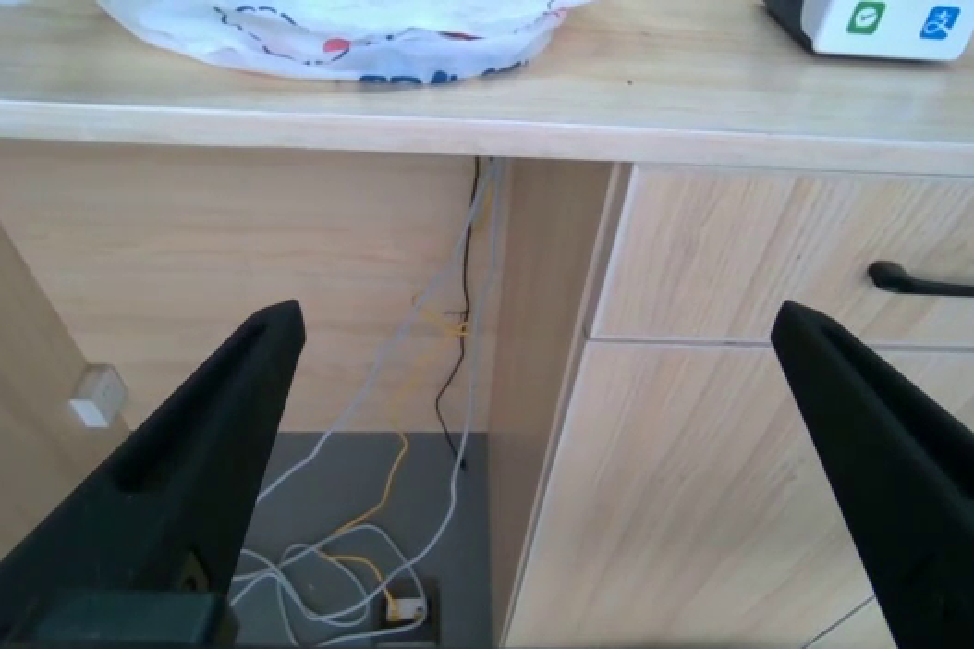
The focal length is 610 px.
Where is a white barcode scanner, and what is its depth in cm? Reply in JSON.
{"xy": [865, 28], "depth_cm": 34.0}
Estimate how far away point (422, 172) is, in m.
0.819
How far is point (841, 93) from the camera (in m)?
0.332
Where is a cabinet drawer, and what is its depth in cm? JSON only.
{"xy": [740, 241], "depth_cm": 34.4}
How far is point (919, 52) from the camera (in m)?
0.348
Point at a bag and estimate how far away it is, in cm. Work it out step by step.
Pixel: (353, 39)
Edge pixels: (146, 41), (547, 41)
Size in the image = 547 - 146 = 401 px
Real size ≈ 20.5 cm
Depth = focal length * real size / size in the image = 610 * 20.5 / 401 = 31.2 cm
